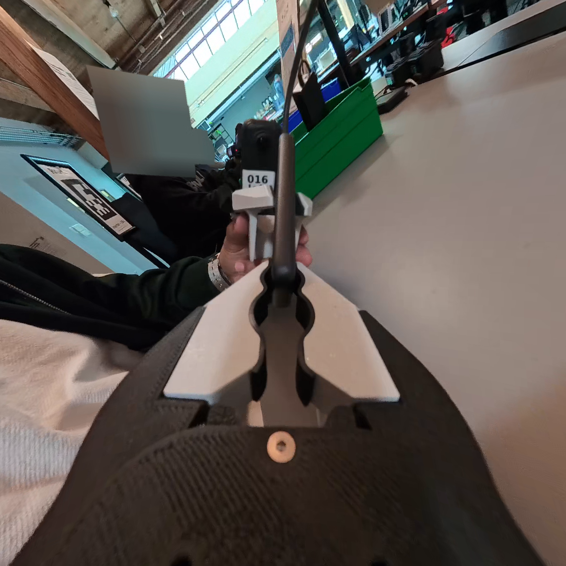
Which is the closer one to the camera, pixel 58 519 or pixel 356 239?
pixel 58 519

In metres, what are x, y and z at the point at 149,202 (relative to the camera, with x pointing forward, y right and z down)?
(1.019, -0.575, -0.345)

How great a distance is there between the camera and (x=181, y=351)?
0.249 feet

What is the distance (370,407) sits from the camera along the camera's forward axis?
6.1cm

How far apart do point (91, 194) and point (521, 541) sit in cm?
112.9

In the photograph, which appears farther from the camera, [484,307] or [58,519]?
[484,307]

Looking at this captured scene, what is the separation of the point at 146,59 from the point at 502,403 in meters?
6.972

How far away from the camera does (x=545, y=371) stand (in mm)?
120

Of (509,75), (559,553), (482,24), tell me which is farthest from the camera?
(482,24)

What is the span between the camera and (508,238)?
17.8cm

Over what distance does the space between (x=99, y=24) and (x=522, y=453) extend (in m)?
6.404

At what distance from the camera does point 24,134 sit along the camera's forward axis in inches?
147.98

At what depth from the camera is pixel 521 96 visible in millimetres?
286

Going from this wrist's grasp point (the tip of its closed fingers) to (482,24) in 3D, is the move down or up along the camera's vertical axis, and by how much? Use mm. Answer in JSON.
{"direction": "up", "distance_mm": 1923}

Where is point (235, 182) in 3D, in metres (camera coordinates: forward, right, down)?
(1.045, -0.210, -0.440)

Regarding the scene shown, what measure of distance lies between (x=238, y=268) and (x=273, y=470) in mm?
223

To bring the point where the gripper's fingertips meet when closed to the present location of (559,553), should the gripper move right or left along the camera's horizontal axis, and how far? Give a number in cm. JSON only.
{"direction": "right", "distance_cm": 10.1}

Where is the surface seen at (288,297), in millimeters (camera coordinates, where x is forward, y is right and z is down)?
(124, 3, 7)

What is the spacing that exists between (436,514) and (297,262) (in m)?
0.102

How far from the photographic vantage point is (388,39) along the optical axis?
1963 mm

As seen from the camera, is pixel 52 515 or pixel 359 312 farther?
pixel 359 312

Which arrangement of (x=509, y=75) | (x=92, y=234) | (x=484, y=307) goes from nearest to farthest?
(x=484, y=307)
(x=509, y=75)
(x=92, y=234)

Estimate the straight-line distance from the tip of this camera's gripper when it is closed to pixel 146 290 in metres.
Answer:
0.325

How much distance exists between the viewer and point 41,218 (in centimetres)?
324.3

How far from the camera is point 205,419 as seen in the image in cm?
6.2

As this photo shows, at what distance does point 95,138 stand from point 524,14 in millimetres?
2024

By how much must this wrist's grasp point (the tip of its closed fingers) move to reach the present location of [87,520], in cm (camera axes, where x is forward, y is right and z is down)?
(-11.2, -3.3, 5.5)
